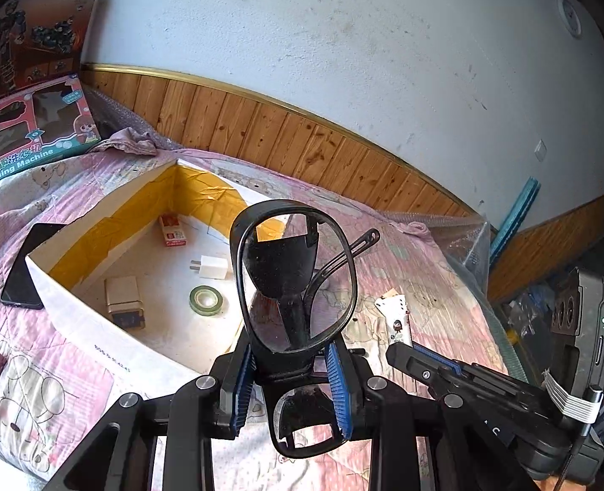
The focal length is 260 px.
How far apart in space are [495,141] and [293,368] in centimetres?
113.6

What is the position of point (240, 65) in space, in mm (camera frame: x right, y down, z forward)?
(-161, -504, 582)

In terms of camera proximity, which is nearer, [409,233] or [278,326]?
[278,326]

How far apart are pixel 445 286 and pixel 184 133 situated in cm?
95.4

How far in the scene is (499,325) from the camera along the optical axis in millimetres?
765

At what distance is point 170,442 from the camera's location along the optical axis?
0.046 meters

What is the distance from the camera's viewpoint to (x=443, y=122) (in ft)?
2.400

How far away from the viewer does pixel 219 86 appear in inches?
23.79

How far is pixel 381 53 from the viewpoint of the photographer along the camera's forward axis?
0.586 meters

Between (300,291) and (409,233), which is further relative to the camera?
(409,233)

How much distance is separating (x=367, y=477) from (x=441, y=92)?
3.256 feet

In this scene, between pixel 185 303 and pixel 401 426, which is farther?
pixel 185 303

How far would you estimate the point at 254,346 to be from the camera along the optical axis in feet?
0.318

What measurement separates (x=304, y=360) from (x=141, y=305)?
0.236 meters

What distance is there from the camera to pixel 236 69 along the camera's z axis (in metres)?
0.586

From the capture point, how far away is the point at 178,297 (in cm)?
33.3

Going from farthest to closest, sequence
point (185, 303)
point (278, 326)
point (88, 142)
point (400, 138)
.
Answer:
point (400, 138), point (88, 142), point (185, 303), point (278, 326)

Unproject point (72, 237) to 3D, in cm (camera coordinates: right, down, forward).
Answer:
(-25.7, -1.6, 20.8)

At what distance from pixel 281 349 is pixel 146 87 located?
0.812 meters

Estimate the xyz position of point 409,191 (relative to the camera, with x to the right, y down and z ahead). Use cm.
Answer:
(40.0, -20.4, 89.5)

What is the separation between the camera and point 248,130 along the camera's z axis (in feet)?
2.302

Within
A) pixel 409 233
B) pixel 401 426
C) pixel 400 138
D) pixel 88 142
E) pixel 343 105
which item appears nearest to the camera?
pixel 401 426

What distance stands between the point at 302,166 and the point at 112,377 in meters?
0.744
